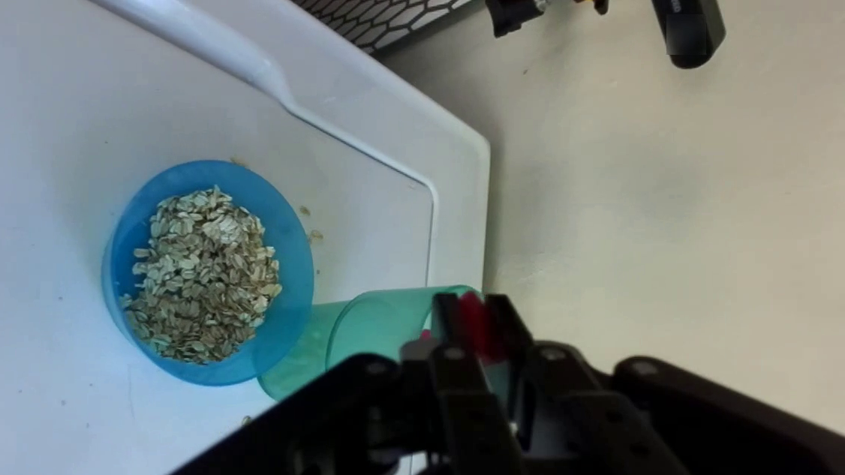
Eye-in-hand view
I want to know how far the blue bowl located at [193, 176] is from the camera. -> 29.8 cm.
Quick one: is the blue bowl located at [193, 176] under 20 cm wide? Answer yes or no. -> Yes.
